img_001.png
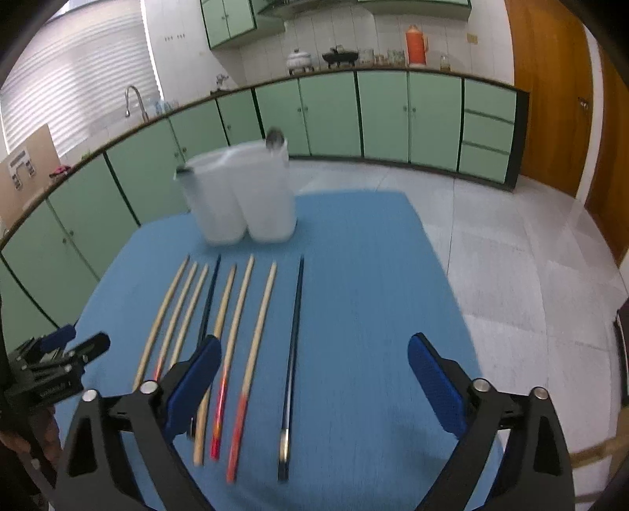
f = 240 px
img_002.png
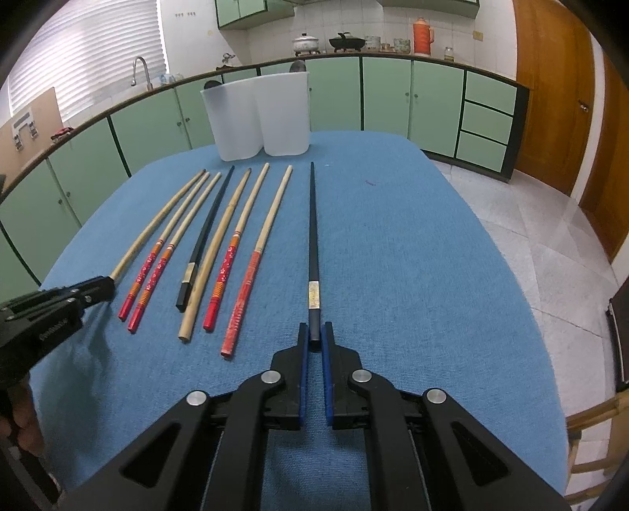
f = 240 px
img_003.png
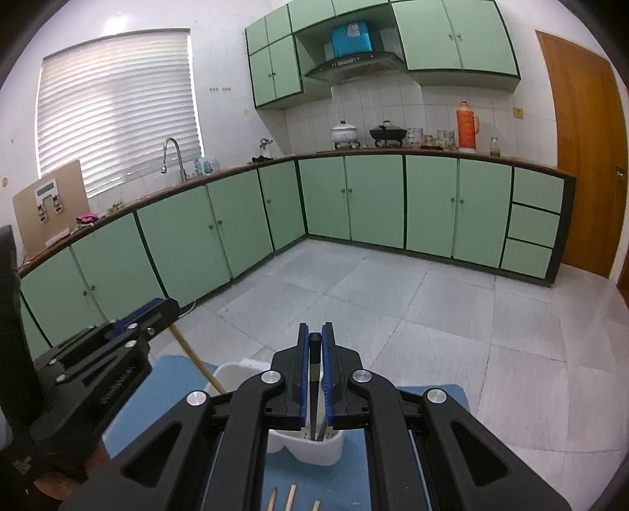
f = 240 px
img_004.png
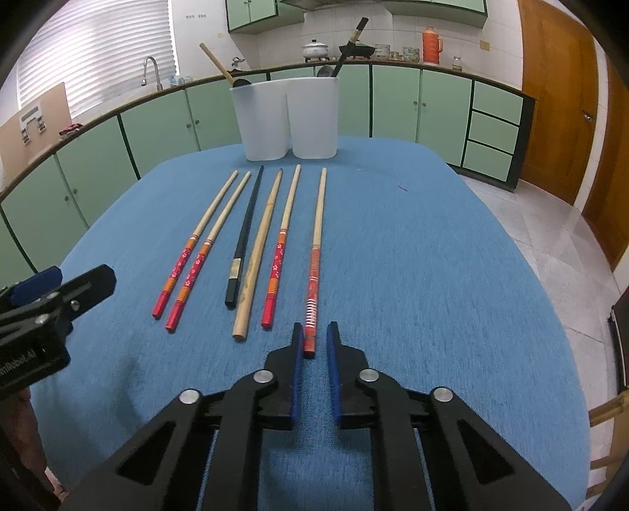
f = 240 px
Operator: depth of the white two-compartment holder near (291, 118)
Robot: Somewhere near 28.6 centimeters.
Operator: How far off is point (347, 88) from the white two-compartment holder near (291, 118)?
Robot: Close to 166.5 centimeters.
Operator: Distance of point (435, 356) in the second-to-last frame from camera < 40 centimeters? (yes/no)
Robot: no
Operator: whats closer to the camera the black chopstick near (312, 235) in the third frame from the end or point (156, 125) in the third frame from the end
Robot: Closer: the black chopstick near (312, 235) in the third frame from the end
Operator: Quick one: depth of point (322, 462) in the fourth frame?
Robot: 8.0 centimeters from the camera.
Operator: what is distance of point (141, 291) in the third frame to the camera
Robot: Roughly 114.1 centimeters from the viewpoint.
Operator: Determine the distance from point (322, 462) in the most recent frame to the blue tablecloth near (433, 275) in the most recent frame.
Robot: approx 13.3 centimeters
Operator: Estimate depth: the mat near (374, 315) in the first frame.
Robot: The camera is 22.2 centimeters from the mat near (374, 315) in the first frame.
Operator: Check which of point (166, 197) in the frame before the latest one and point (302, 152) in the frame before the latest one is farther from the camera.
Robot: My answer is point (302, 152) in the frame before the latest one.
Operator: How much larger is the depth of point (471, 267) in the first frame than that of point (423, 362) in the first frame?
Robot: by 78.7 centimeters
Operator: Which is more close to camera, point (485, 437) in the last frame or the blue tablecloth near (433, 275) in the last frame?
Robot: Point (485, 437) in the last frame is nearer.
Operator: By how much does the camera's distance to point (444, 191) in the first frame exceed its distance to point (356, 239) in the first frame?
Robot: Roughly 102.6 centimeters.
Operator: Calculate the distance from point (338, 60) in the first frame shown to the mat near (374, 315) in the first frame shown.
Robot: approx 204.4 centimeters
